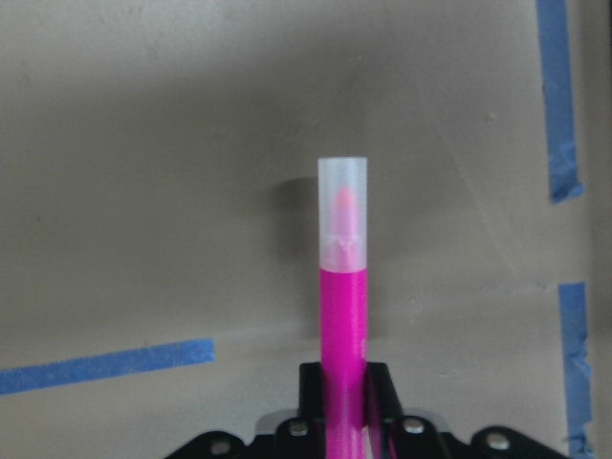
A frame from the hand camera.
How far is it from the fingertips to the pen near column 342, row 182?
0.075 m
